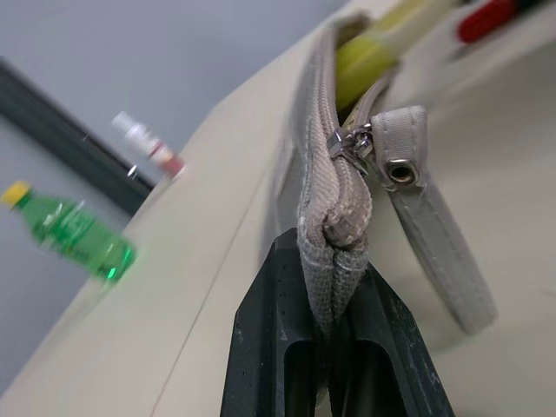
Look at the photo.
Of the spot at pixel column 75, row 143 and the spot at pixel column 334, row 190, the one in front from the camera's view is the spot at pixel column 334, row 190.
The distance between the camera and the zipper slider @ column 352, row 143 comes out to 0.076 metres.
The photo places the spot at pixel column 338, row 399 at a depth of 0.067 metres.
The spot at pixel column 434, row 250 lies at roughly 0.083 metres from the camera.
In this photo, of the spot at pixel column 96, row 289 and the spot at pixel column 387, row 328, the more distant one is the spot at pixel column 96, row 289.
